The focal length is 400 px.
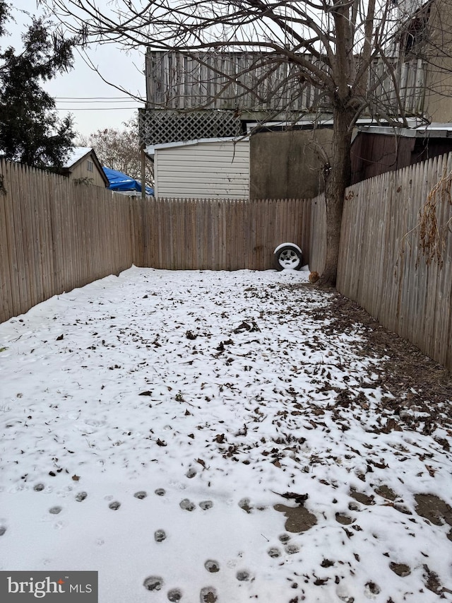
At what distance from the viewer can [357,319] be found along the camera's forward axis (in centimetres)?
558

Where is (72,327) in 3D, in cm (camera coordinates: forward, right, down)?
(507, -192, 33)

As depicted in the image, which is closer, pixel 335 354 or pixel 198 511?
pixel 198 511

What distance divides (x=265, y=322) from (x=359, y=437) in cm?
282

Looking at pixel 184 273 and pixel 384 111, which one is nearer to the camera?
pixel 384 111

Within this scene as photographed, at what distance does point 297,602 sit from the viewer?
1583 mm

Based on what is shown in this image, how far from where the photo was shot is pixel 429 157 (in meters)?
7.16

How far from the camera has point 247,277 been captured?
9703 mm

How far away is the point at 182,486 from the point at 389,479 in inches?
46.8

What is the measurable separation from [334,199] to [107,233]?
479 centimetres

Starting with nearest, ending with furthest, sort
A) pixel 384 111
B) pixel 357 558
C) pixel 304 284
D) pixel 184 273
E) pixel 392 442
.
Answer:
1. pixel 357 558
2. pixel 392 442
3. pixel 384 111
4. pixel 304 284
5. pixel 184 273

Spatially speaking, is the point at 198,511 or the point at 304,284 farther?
the point at 304,284

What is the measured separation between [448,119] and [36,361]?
10.8 meters

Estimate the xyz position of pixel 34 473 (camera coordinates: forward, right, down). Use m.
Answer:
(2.33, -1.10, 0.99)

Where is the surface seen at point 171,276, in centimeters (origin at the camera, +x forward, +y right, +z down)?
(990, -132, -62)

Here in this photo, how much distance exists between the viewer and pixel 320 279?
8117 mm

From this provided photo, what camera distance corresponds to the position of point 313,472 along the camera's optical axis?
7.88 feet

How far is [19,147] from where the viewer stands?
7.37m

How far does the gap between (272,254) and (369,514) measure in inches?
370

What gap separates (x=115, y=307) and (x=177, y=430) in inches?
148

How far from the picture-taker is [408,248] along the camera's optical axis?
445 cm

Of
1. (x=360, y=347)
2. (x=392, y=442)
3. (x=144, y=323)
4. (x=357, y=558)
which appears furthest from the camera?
(x=144, y=323)

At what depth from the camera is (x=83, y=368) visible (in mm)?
3838
